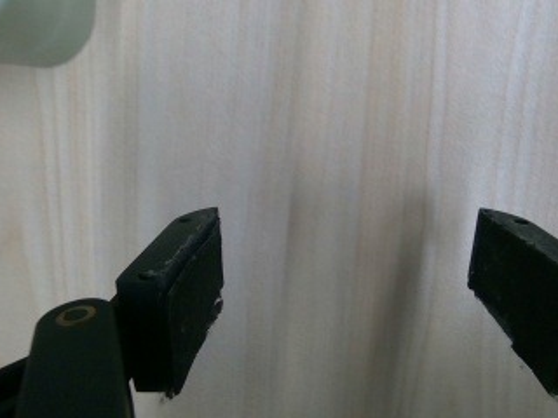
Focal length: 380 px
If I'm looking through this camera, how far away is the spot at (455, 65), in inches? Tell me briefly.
Measured from the camera, the spot at (455, 65) is 4.8 inches away.
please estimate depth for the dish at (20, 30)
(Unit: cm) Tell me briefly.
The dish at (20, 30) sits 12.4 centimeters from the camera.
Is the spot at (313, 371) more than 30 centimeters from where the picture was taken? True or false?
false
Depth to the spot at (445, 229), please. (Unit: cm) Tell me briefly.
The camera sees the spot at (445, 229) at a depth of 12.7 centimeters.
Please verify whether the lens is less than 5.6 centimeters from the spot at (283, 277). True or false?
false
